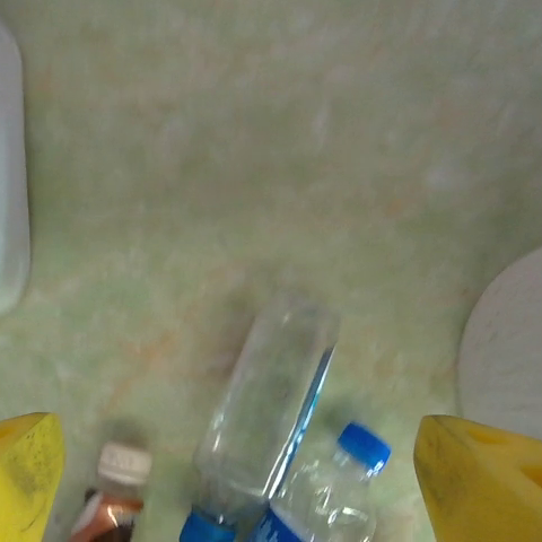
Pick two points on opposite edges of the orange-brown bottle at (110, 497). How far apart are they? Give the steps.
True size ≈ 3.1 cm
Edge pixels: (93, 491), (141, 508)
Size in the image = √((141 − 93)² + (508 − 491)²) = 51 px
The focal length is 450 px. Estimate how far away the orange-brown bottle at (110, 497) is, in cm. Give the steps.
Depth = focal length × true size / size in the image = 450 × 3.1 / 51 = 27.4 cm
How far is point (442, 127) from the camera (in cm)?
35.0
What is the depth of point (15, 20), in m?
0.381
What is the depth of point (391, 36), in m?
0.370
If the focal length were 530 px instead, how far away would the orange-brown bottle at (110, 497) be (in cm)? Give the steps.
Depth = focal length × true size / size in the image = 530 × 3.1 / 51 = 32.2 cm
